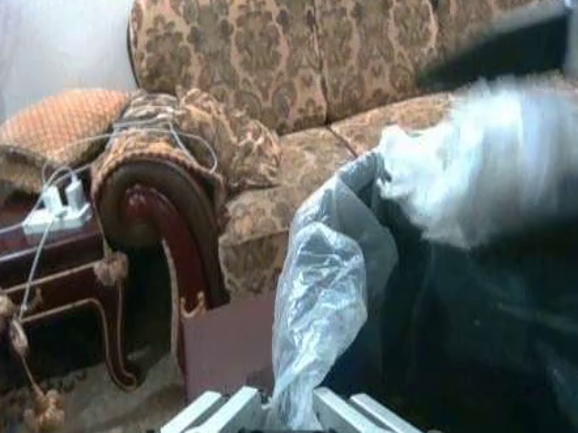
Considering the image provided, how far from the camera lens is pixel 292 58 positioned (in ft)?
5.744

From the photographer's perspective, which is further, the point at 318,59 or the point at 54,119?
the point at 318,59

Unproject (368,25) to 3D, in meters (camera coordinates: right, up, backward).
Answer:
(0.319, 0.587, -1.797)

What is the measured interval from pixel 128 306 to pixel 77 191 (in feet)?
1.071

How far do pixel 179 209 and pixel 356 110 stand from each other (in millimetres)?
915

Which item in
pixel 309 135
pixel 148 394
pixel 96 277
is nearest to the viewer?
pixel 96 277

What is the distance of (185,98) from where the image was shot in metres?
1.467

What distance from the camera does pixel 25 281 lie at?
1.208 meters

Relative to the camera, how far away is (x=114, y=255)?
1215mm

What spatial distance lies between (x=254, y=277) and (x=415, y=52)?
1.076m

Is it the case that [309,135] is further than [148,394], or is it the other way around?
[309,135]

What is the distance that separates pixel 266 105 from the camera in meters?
1.735

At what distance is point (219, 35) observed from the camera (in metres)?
1.668

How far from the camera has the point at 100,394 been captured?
1.452 meters

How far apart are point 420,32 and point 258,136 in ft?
2.757

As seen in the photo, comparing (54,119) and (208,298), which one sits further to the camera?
(54,119)

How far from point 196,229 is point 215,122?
11.40 inches

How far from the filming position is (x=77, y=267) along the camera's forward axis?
4.122 feet

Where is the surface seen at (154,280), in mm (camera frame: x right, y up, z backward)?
(-441, -157, -1356)

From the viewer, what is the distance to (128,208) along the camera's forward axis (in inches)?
45.94

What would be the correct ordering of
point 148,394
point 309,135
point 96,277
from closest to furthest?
point 96,277, point 148,394, point 309,135

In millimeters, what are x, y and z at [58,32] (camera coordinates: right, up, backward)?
(-1006, 602, -1793)

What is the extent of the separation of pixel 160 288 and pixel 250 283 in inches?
13.26
